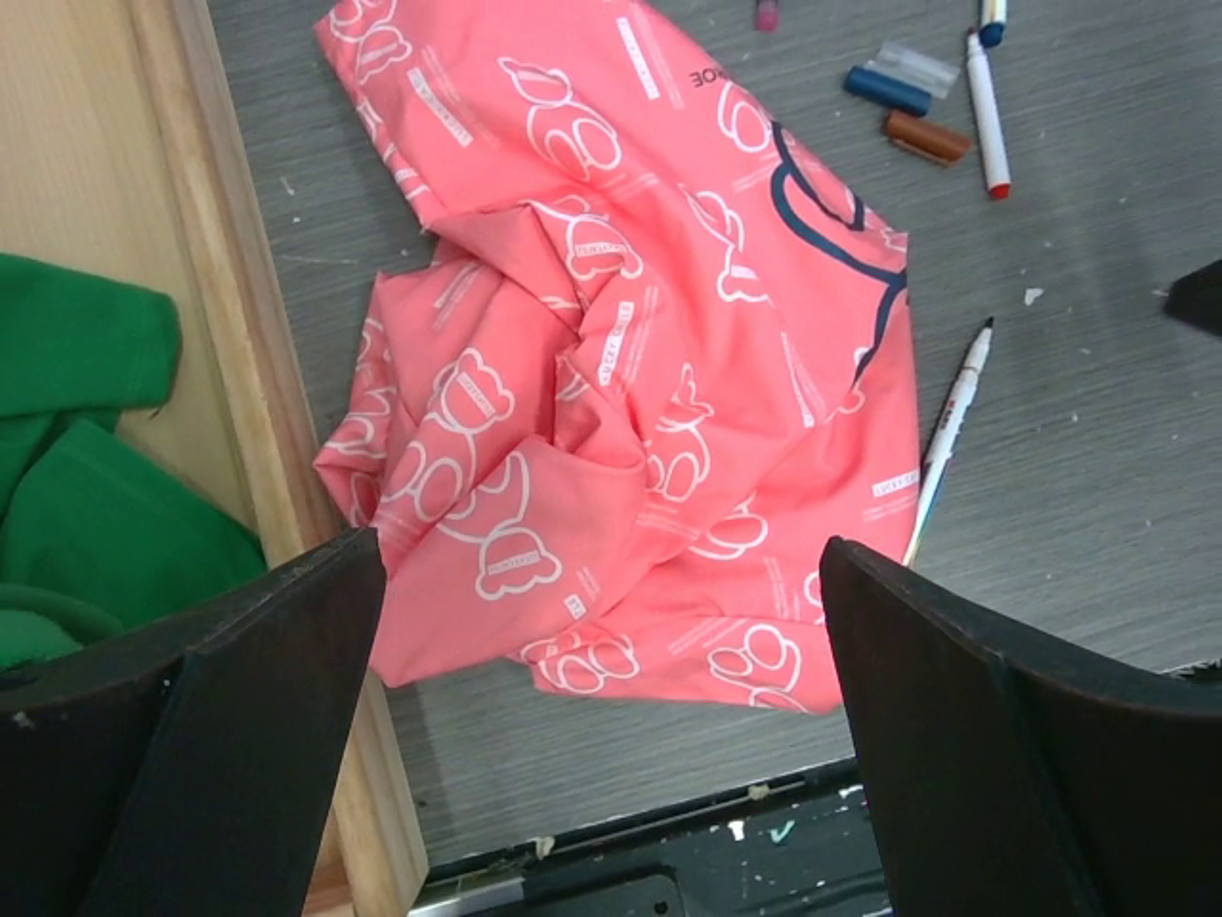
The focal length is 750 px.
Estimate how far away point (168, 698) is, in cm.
7.7
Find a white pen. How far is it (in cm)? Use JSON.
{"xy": [978, 62], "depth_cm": 36.4}
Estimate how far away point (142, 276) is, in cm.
35.7
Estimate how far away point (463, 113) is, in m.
0.312
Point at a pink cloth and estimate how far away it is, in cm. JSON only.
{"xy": [638, 392], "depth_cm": 28.2}
